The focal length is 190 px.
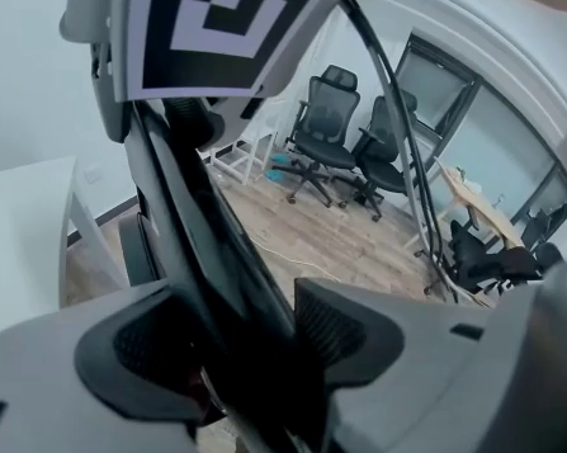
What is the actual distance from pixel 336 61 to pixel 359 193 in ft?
4.735

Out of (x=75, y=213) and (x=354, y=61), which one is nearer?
(x=75, y=213)

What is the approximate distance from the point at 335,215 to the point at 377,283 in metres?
0.690

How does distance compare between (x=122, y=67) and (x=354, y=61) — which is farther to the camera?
(x=354, y=61)

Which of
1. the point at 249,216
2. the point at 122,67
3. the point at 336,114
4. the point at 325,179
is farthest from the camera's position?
the point at 325,179

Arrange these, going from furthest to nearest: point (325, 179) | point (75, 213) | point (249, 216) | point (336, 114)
1. point (325, 179)
2. point (336, 114)
3. point (249, 216)
4. point (75, 213)

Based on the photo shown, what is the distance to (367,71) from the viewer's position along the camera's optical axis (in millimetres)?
1575

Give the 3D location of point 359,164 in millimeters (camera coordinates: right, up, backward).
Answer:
(745, 569, -1751)

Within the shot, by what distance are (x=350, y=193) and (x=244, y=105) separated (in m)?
2.176

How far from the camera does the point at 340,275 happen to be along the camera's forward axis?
4.612 ft

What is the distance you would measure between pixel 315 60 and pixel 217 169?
152.1 cm

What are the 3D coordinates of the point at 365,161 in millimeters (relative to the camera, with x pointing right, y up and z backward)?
(808, 590, -1740)

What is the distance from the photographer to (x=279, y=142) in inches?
87.83

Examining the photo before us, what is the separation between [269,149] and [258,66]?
1.732m

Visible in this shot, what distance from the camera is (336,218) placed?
1.783 meters

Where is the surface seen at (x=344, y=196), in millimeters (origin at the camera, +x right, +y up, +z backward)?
(658, 312, -2040)

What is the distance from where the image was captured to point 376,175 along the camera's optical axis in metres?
1.634

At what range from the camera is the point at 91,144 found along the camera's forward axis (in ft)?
1.817

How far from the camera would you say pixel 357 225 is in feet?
6.017

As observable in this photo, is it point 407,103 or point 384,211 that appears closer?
point 407,103

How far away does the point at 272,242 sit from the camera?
1.351 metres

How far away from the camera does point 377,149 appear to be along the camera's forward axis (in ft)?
6.068

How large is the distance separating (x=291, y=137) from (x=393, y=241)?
1.435 metres
